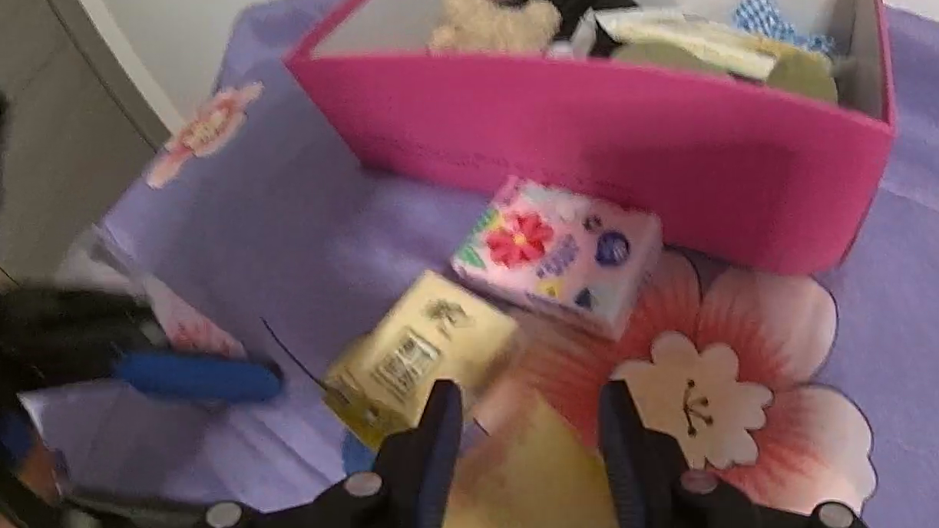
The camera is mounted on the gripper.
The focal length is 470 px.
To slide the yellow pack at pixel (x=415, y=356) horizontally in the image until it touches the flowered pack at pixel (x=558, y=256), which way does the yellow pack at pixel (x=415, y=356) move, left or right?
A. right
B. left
A
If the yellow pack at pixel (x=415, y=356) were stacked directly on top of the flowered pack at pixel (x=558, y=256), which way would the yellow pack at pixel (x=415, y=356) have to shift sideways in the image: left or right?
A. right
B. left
A
